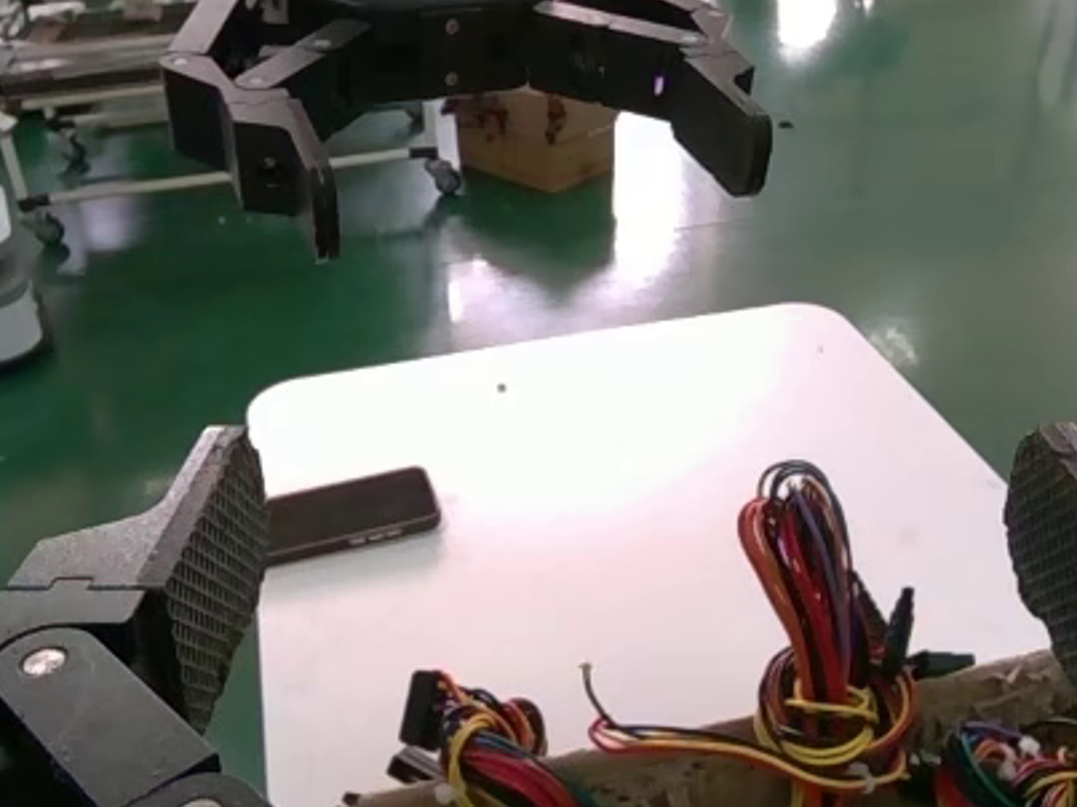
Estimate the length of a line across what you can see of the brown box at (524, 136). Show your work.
Physical size ≈ 43.9 cm
Endpoints: (459, 121), (612, 158)
Size in the image = √((612 - 459)² + (158 - 121)²) = 157 px
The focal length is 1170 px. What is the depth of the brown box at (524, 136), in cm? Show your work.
Distance from the camera = focal length × physical size / size in the image = 1170 × 43.9 / 157 = 327.2 cm
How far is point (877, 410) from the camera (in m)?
1.02
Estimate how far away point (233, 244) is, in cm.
299.0
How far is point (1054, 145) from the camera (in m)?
3.48
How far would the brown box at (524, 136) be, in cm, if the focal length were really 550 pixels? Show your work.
Distance from the camera = focal length × physical size / size in the image = 550 × 43.9 / 157 = 153.8 cm
